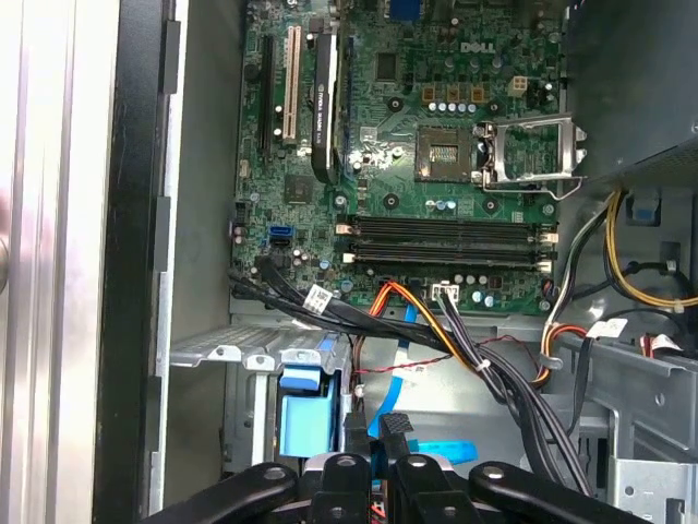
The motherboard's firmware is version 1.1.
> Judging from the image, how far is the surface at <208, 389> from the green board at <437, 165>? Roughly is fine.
About 23 centimeters
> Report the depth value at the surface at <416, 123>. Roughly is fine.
About 33 centimeters
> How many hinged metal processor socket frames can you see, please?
Just one.
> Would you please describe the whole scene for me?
The photo looks down into an open desktop computer case with a circuit board mounted inside, holding memory slots, an expansion card and a processor socket with its metal frame raised. Bundles of black, yellow, orange and red cables run across the case below the board, near some blue plastic parts. The black jaws of a gripper reach in from the bottom edge.
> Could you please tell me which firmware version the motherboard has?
The motherboard has firmware version 1.1.
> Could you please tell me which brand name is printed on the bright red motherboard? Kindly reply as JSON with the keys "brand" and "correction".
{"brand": "DELL", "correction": "The motherboard is green, not bright red."}
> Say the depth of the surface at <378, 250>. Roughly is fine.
About 32 centimeters
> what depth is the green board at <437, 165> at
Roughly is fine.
About 33 centimeters
